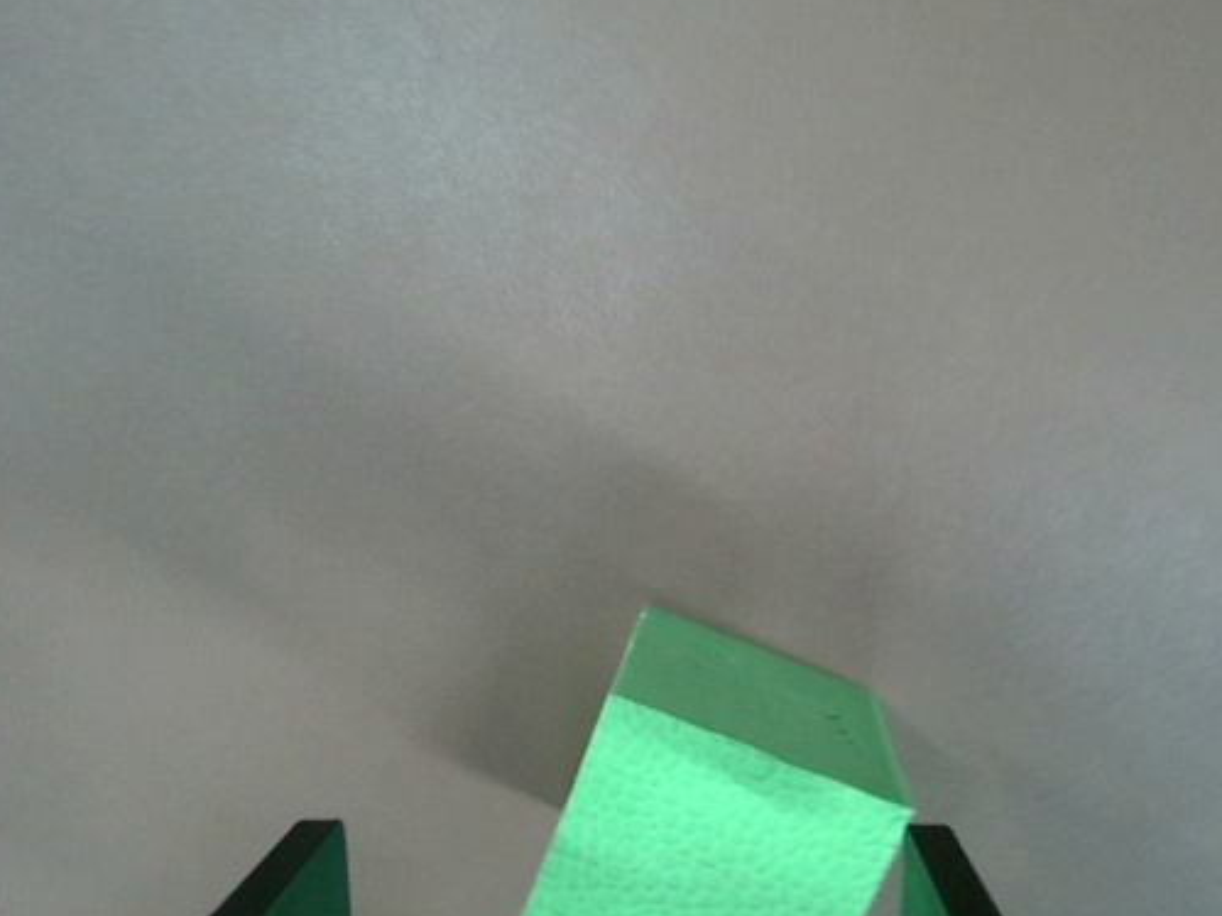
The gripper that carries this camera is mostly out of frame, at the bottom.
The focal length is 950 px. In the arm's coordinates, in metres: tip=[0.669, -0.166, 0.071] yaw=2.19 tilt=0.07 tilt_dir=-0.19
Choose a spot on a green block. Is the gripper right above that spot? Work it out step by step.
Green block: at (738, 804)
Spot straight below the gripper: (632, 842)
Offset right in the picture ≈ 0.019 m
Offset up in the picture ≈ 0.008 m
Picture right, in the arm's axes = (cos(yaw), sin(yaw)) = (cos(2.19), sin(2.19)) = (-0.580, 0.814)
Picture up, in the arm's axes = (-sin(yaw), cos(yaw)) = (-0.814, -0.580)
Move = offset right × picture right + offset up × picture up = 0.019 × (-0.580, 0.814) + 0.008 × (-0.814, -0.580) = (-0.018, 0.011) m
New position = tip + move = (0.669, -0.166) + (-0.018, 0.011) = (0.651, -0.155) m
Length of the move = √((-0.018)² + 0.011²) = 0.021 m
Lined up (within 0.02 m)? 0.021 ≥ 0.02, so no
